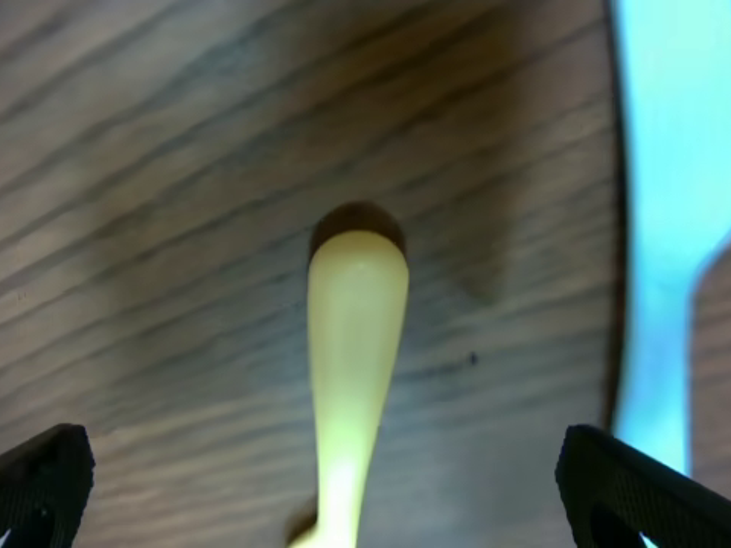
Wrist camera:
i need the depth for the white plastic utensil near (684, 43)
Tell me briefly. Around 8.9 centimetres.
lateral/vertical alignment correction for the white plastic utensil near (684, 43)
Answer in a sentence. Slide 6.7 centimetres right and 7.2 centimetres up.
